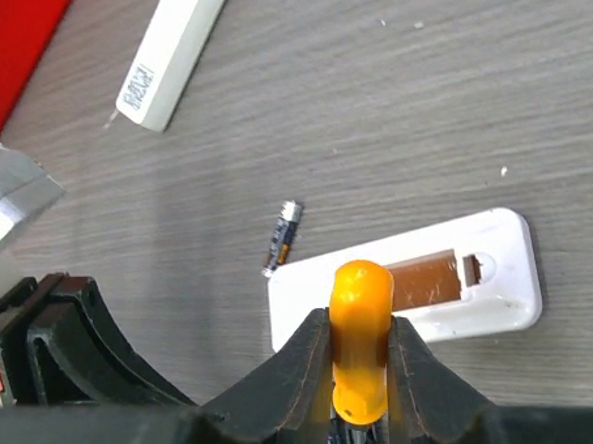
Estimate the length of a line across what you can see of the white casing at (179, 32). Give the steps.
Physical span ≈ 3.8 cm
Opposite edges: (152, 19), (204, 44)
Span in the image = √((204 − 152)² + (44 − 19)²) = 58 px
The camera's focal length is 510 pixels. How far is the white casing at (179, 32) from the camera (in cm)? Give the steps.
Depth = focal length × physical span / span in the image = 510 × 3.8 / 58 = 33.4 cm
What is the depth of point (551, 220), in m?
0.208
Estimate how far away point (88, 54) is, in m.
0.412
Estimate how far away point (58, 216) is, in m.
0.406
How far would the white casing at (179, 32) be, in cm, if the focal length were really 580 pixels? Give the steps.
Depth = focal length × physical span / span in the image = 580 × 3.8 / 58 = 38.0 cm
